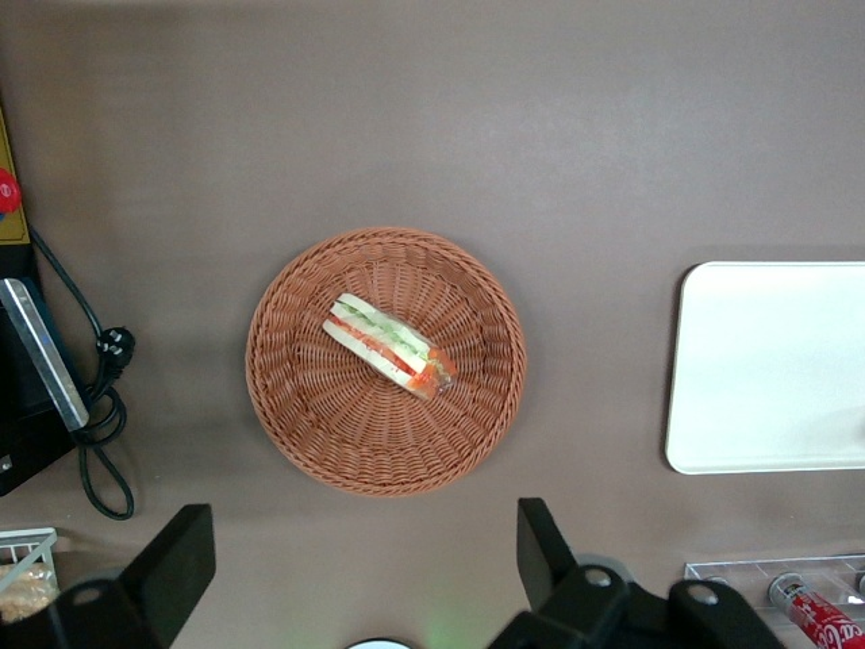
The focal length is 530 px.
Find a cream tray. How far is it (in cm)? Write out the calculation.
Position in the image: (772, 365)
Endpoints: (764, 261), (764, 472)
Span in the image = 472 - 261 = 211 px
True span: about 27.0 cm
Distance from the camera = focal length * true span / span in the image = 530 * 27.0 / 211 = 67.8 cm
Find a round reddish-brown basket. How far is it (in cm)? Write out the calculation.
Position in the image: (312, 404)
Endpoints: (246, 362), (525, 362)
Span in the image = 525 - 246 = 279 px
True span: about 29.1 cm
Distance from the camera = focal length * true span / span in the image = 530 * 29.1 / 279 = 55.3 cm
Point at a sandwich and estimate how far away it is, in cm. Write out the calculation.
Position in the image: (391, 345)
Endpoints: (375, 368), (405, 324)
Span in the image = sqrt((405 - 375)^2 + (368 - 324)^2) = 53 px
True span: about 5.0 cm
Distance from the camera = focal length * true span / span in the image = 530 * 5.0 / 53 = 50.0 cm
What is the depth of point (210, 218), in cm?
56.3
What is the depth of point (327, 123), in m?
0.552
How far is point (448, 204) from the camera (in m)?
0.577
